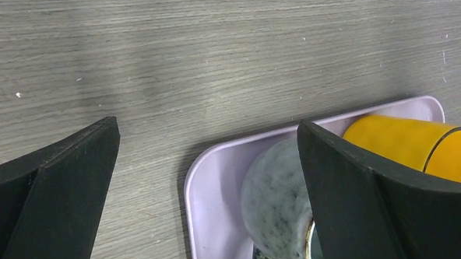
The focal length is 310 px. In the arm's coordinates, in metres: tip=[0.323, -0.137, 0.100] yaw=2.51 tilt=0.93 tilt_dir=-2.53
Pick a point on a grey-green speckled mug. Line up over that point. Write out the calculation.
Grey-green speckled mug: pixel (276, 212)
Where the gripper would land: (163, 110)
Error right in the image: about 0.055 m
Error up in the image: about -0.060 m
Image right, in the arm's axes = (cos(yaw), sin(yaw)) = (cos(2.51), sin(2.51)) = (-0.807, 0.590)
Image up, in the arm's axes = (-sin(yaw), cos(yaw)) = (-0.590, -0.807)
Move = error right * image right + error up * image up = 0.055 * (-0.807, 0.590) + (-0.060) * (-0.590, -0.807) = (-0.009, 0.081) m
Goal = tip + move = (0.323, -0.137) + (-0.009, 0.081) = (0.314, -0.056) m
Distance to move = sqrt((-0.009)^2 + 0.081^2) = 0.081 m
Lined up before the move (within 0.02 m)? 0.081 >= 0.02, so no
